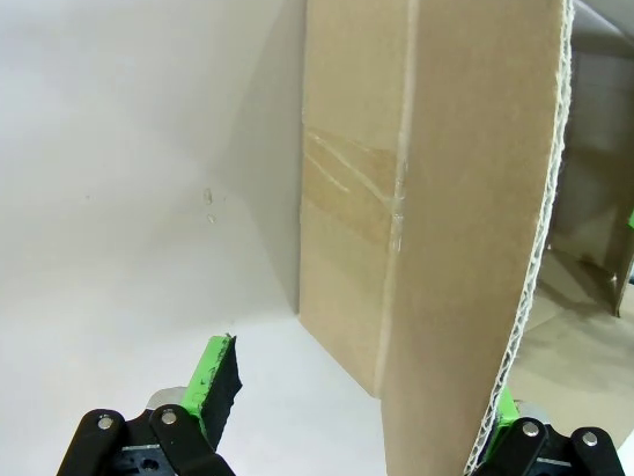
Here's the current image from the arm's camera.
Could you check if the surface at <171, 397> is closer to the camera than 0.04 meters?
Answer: Nope.
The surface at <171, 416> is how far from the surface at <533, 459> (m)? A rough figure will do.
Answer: ~0.09 meters.
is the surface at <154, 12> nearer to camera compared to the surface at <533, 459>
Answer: Nope.
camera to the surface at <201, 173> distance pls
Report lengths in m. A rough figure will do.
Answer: ~0.24 meters.
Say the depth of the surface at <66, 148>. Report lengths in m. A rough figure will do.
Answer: ~0.20 meters.
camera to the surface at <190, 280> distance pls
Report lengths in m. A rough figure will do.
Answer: ~0.26 meters.
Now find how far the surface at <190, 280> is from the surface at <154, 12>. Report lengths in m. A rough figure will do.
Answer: ~0.16 meters.
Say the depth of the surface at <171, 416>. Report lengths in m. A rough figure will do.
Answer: ~0.09 meters.
